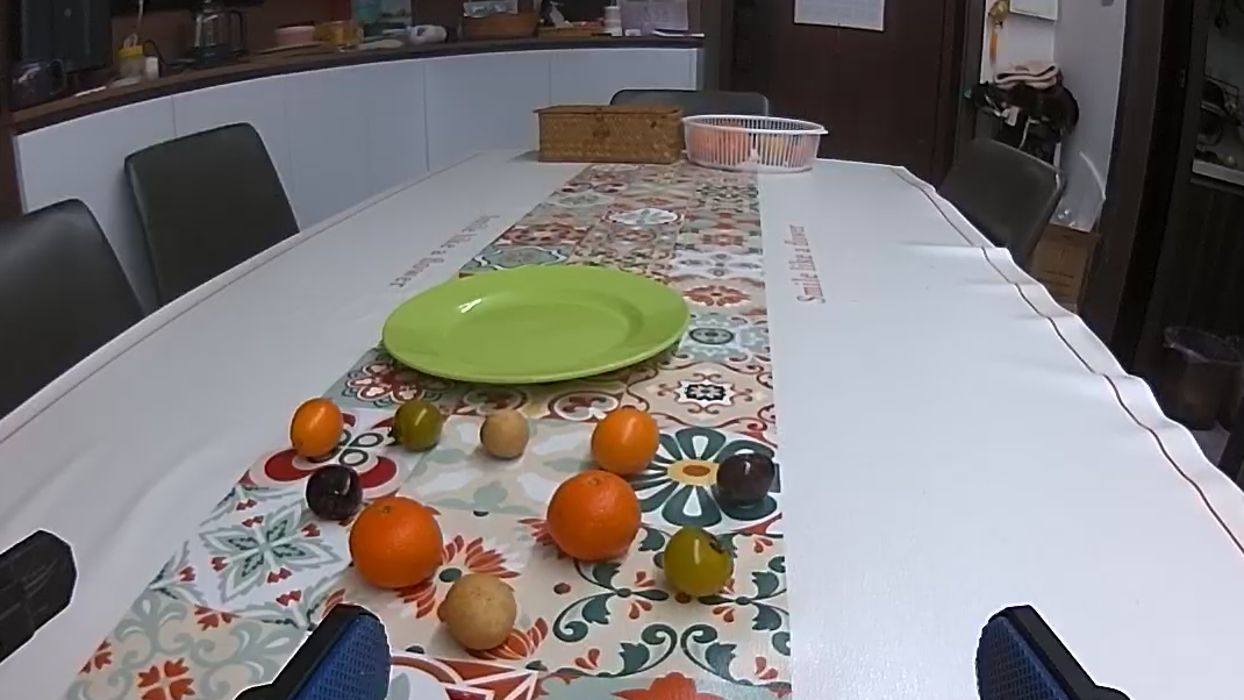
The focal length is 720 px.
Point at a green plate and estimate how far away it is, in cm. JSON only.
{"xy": [541, 323], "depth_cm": 53.3}
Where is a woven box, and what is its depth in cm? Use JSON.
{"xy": [572, 134], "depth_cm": 124.0}
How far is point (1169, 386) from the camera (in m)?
1.919
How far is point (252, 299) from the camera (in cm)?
60.7
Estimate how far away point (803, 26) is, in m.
2.375
